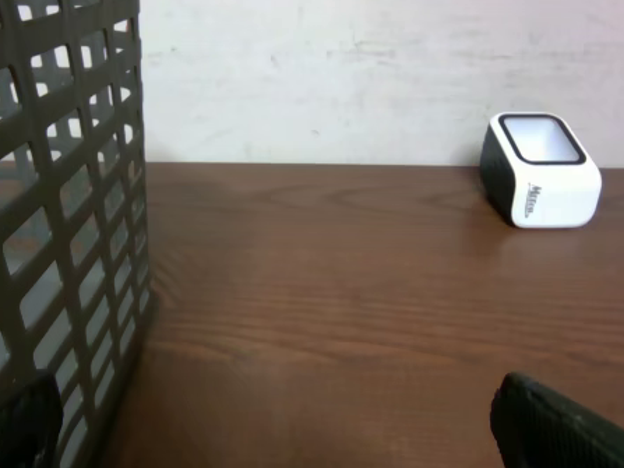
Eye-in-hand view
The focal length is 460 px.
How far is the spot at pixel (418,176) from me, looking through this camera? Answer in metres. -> 0.598 metres.
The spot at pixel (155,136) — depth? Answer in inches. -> 23.3 inches.
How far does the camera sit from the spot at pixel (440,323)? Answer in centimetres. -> 36.2 centimetres.
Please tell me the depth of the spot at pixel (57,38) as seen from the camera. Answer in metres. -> 0.148 metres.
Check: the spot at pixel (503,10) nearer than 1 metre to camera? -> Yes.
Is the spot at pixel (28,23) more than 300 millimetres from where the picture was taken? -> No.
